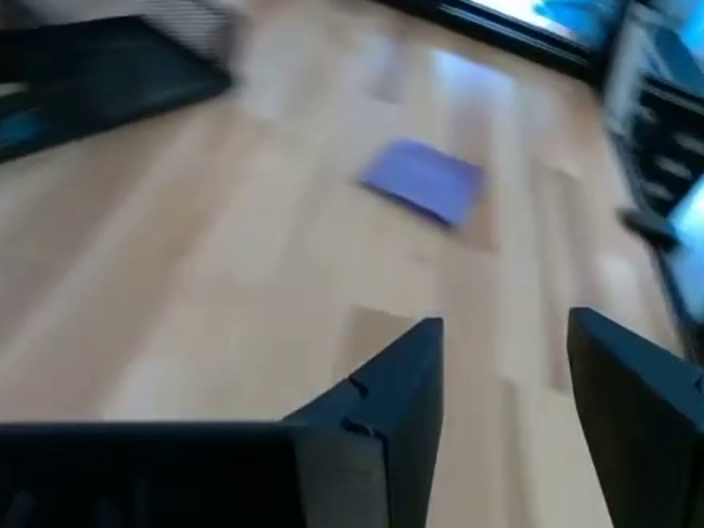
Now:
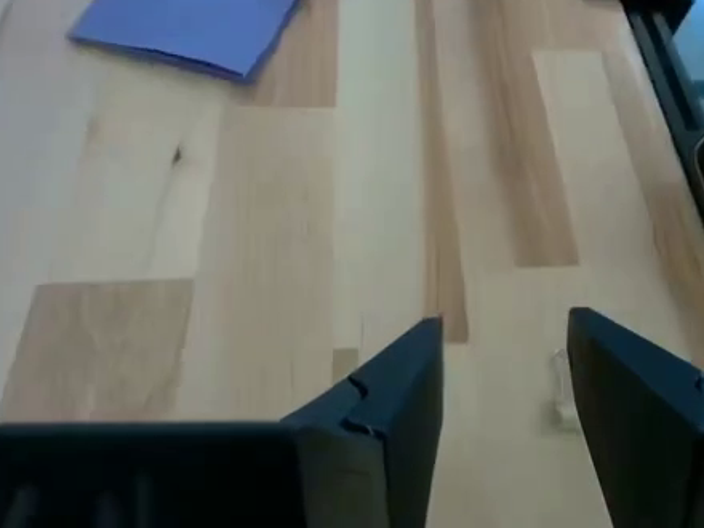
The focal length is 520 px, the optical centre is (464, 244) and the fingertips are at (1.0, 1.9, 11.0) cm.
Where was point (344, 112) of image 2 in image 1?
[503, 261]
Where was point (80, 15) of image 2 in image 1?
[360, 169]
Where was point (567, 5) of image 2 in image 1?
[613, 231]
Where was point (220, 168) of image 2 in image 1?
[439, 270]
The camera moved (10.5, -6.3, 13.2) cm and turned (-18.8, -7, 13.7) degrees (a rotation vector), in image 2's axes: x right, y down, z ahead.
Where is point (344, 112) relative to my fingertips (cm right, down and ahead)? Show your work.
Same point in image 1: (503, 261)
Lens distortion: small
With the camera's turn undone = (503, 261) rotated by (18.8, 7, -13.7) degrees = (553, 67)
Shift in x = 553 - 344 = 209 px
Pixels from centre = 553 - 464 = 89 px
Depth = (focal length · move right - pixels from centre · move ahead) / shift = (520 · 10.5 - 89 · 13.2) / 209 = (5460 - 1174.8) / 209 = 4285.2 / 209 = 20.5 cm
Right of the camera = (x - centre x) · depth / focal length = (344 - 464) · 20.5 / 520 = -4.7 cm
Down from the camera = (y - centre y) · depth / focal length = (112 - 244) · 20.5 / 520 = -5.2 cm
From the fingertips = (right, down, depth) - fingertips = (-4.7, -5.2, 20.5) - (1.0, 1.9, 11.0) = (-5.7, -7.1, 9.5) cm
Between the fingers? no
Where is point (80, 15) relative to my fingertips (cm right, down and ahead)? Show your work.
Same point in image 1: (360, 169)
Lens distortion: small
With the camera's turn undone = (360, 169) rotated by (18.8, 7, -13.7) degrees = (380, 7)
Shift in x = 380 - 80 = 300 px
Pixels from centre = 380 - 464 = -84 px
Depth = (focal length · move right - pixels from centre · move ahead) / shift = (520 · 10.5 - (-84) · 13.2) / 300 = (5460 - (-1108.8)) / 300 = 6568.8 / 300 = 21.9 cm
Right of the camera ≈ -16.4 cm
Down from the camera ≈ -9.8 cm
From the fingertips = (right, down, depth) - fingertips = (-16.4, -9.8, 21.9) - (1.0, 1.9, 11.0) = (-17.4, -11.7, 10.9) cm
Between the fingers? no
